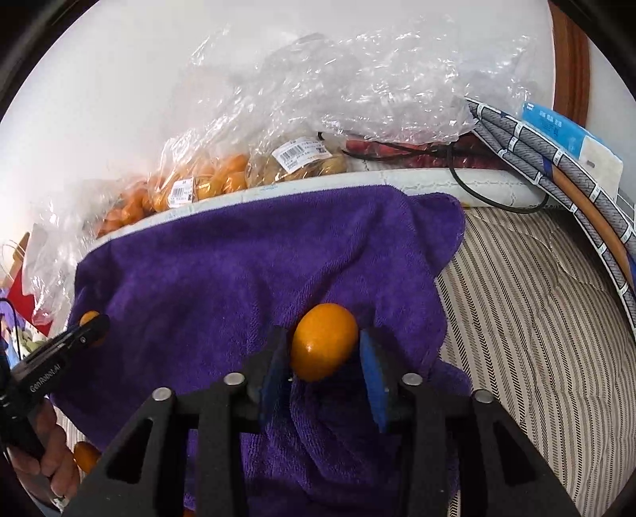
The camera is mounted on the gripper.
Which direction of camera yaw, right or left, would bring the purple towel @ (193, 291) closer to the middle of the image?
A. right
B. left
B
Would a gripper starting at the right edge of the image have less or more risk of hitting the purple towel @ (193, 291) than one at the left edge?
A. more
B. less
B
